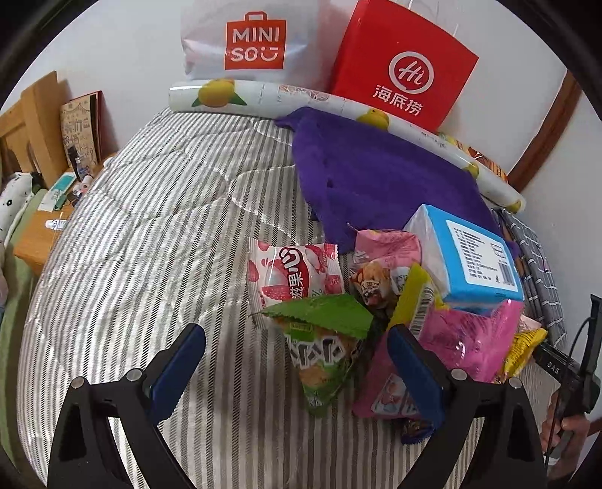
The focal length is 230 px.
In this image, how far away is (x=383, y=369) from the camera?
0.12m

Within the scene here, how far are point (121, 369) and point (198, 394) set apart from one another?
0.06 metres

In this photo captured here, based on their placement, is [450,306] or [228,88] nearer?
[450,306]

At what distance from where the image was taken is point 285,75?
10.43 inches

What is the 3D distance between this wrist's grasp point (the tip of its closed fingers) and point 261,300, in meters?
0.03

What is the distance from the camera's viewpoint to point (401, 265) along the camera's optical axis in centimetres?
14.0

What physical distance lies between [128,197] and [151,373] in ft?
0.64

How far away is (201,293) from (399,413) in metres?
0.15

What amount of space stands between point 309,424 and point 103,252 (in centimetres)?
20.5

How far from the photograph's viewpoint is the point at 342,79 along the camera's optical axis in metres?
0.29

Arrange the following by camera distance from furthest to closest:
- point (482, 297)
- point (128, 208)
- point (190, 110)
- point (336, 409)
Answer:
point (190, 110), point (128, 208), point (482, 297), point (336, 409)

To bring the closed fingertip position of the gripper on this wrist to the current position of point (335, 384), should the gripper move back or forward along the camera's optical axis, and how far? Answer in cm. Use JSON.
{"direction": "back", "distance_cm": 2.0}

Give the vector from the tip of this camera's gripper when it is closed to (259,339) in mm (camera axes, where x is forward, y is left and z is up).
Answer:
(15, 25, -17)

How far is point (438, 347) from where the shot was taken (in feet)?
0.33

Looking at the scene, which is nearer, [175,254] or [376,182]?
[175,254]

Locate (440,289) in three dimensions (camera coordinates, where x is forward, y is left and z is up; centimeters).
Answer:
(14.9, -10.7, -2.1)

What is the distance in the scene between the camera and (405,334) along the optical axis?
0.10m

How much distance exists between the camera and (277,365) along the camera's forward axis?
138mm

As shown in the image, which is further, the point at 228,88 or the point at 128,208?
the point at 228,88

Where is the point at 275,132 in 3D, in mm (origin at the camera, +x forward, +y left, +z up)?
(296, 31, 186)

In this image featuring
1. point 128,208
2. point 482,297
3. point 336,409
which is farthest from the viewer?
point 128,208

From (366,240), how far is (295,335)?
77 mm

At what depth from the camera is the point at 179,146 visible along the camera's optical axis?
23.7 cm

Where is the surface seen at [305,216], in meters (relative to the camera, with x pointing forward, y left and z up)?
(0.217, -0.008, 0.043)

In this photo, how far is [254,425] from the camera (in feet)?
0.37

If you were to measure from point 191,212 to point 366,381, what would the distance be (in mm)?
194

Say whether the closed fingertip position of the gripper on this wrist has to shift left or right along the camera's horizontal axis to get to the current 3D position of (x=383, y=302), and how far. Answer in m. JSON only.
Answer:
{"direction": "right", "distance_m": 0.057}
